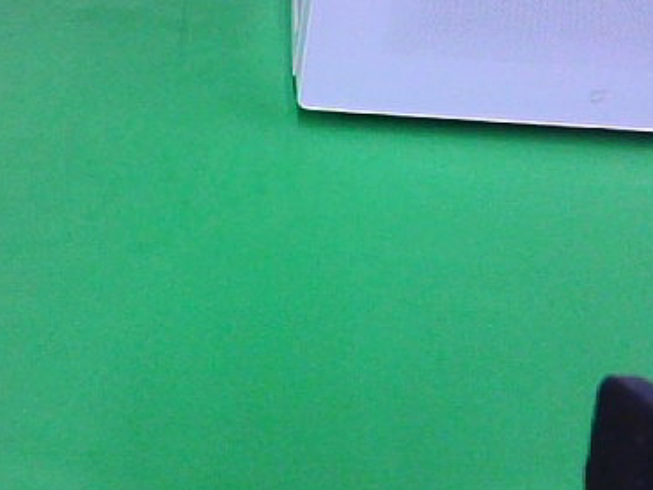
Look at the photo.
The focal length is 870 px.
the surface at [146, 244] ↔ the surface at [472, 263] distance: 178 mm
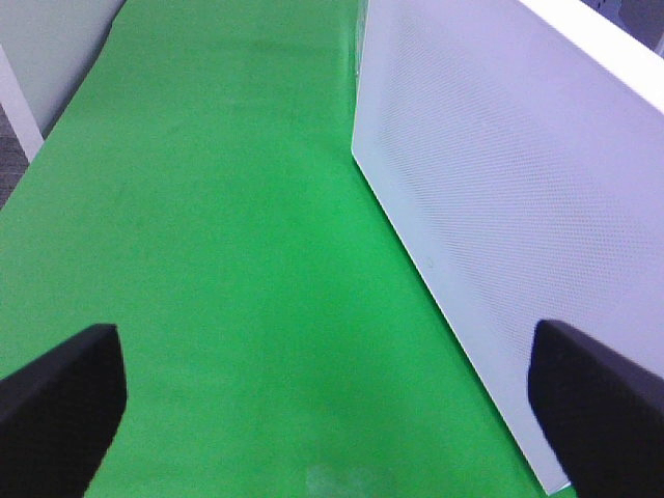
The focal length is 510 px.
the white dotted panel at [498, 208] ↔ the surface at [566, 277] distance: 63 mm
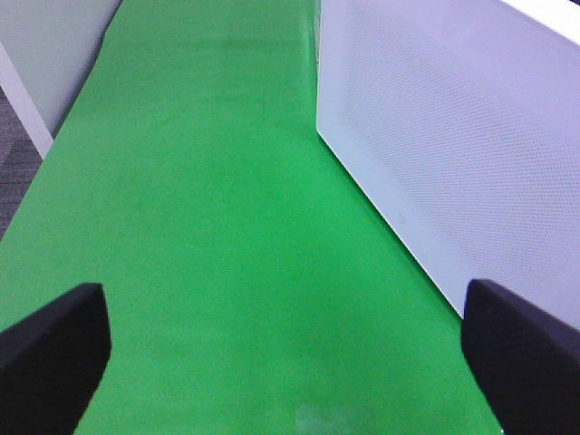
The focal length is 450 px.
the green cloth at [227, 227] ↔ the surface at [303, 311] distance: 124 mm
